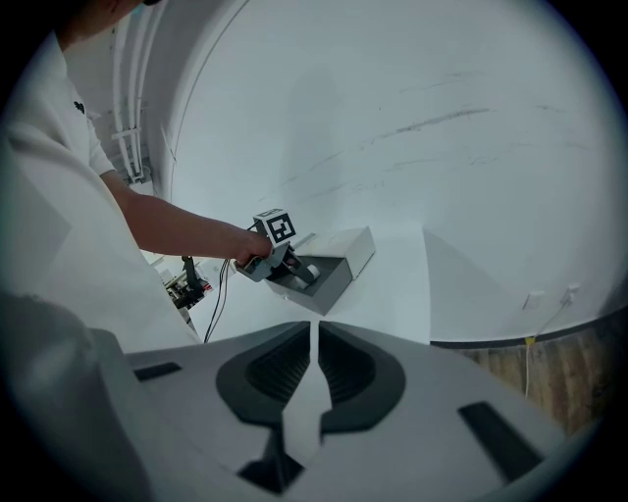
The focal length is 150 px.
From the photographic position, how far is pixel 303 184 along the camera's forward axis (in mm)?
544

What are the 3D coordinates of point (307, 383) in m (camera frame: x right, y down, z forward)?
(-0.010, 0.180, 0.159)

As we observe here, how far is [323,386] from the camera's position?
15.0cm

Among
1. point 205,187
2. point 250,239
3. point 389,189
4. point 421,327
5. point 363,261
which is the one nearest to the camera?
point 421,327

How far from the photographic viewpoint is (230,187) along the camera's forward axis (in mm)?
766

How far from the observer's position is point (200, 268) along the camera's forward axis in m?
1.208

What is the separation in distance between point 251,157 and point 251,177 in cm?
9.9

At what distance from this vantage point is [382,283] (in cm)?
27.7

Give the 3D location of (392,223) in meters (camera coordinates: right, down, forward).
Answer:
(0.257, -0.088, 0.453)

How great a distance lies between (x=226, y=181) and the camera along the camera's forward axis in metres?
0.761

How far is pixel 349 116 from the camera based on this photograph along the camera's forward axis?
0.349 metres

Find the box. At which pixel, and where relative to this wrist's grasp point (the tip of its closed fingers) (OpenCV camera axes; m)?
(339, 266), offset (0.054, -0.021, 0.180)

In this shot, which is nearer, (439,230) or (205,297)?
(439,230)

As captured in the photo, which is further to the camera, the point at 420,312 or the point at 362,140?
the point at 362,140

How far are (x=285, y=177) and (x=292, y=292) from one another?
0.472m

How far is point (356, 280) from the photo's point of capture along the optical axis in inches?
12.39

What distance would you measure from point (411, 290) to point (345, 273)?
0.129 m

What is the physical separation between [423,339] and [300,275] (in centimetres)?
27.0
